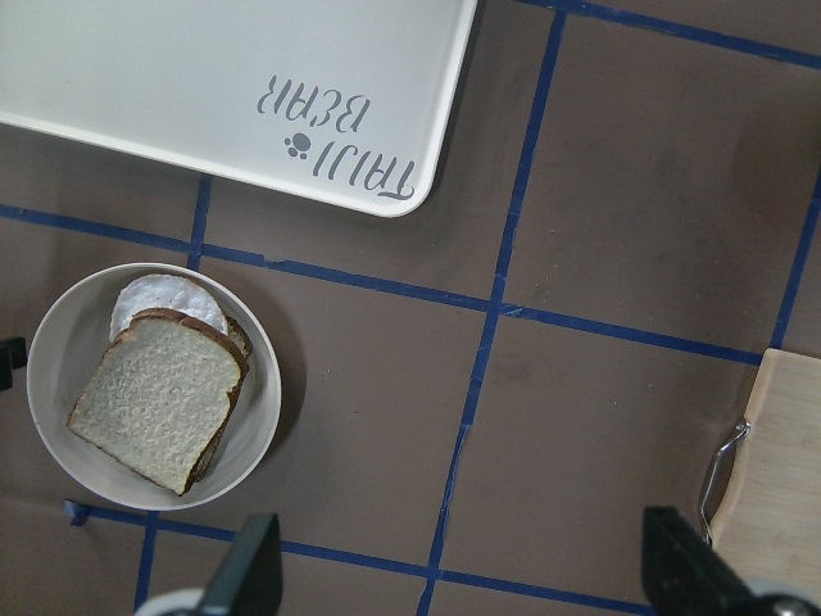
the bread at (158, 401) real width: 10.4 centimeters.
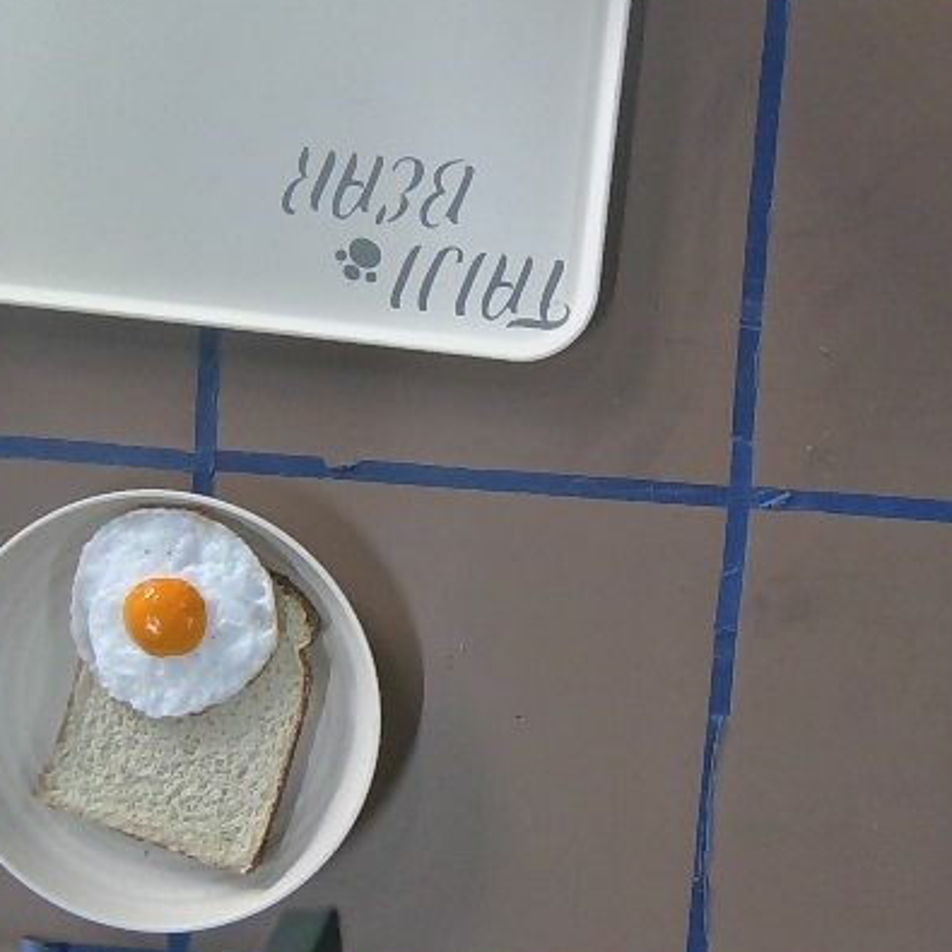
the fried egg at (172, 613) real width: 9.1 centimeters.
